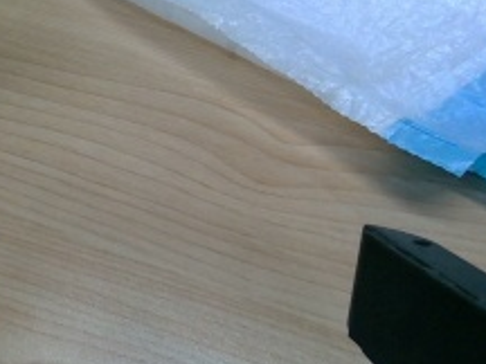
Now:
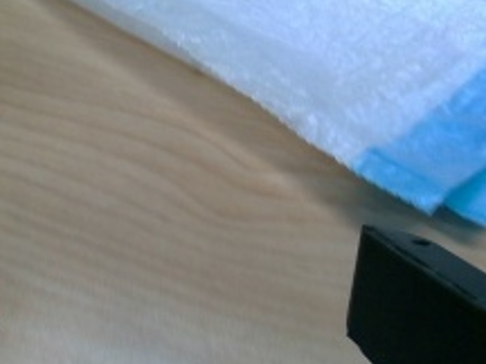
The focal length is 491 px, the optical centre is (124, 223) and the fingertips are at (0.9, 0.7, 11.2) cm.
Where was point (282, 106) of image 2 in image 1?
[316, 82]
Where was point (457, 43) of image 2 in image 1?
out of view
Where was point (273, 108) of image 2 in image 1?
[307, 84]
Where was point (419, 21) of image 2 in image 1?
[449, 6]
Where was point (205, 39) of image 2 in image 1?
[242, 22]
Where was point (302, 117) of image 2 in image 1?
[335, 92]
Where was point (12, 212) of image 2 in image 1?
[63, 179]
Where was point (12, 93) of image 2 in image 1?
[58, 75]
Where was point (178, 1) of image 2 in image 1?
out of view
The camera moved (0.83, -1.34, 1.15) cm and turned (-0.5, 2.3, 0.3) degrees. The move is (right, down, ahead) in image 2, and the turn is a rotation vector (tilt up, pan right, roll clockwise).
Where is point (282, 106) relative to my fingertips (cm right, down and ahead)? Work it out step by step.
Same point in image 1: (316, 82)
Lens distortion: small
Without the rotation = (316, 82) rotated by (0.5, -2.3, -0.3) degrees = (293, 79)
Disparity in y = 79 − 106 = -27 px
Pixels from centre = 79 − 223 = -144 px
Depth = (focal length × move down − pixels from centre × move ahead) / disparity = (491 × (-1.34) − (-144) × 1.15) / (-27) = (-657.94 − (-165.6)) / (-27) = -492.34 / (-27) = 18.2 cm
Right of the camera = (x − centre x) × depth / focal length = (282 − 124) × 18.2 / 491 = 5.9 cm
Down from the camera = (y − centre y) × depth / focal length = (106 − 223) × 18.2 / 491 = -4.3 cm
From the fingertips = (right, down, depth) − fingertips = (5.9, -4.3, 18.2) − (0.9, 0.7, 11.2) = (5.0, -5.0, 7.0) cm
Between the fingers? no
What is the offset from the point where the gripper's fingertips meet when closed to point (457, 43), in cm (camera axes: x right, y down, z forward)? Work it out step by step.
Same point in image 1: out of view, so can't triangulate
Depth ≈ 22.4 cm
Right of the camera ≈ 15.4 cm
Down from the camera ≈ -8.3 cm
From the fingertips = (right, down, depth) − fingertips = (15.4, -8.3, 22.4) − (0.9, 0.7, 11.2) = (14.5, -9.0, 11.2) cm
Between the fingers? no
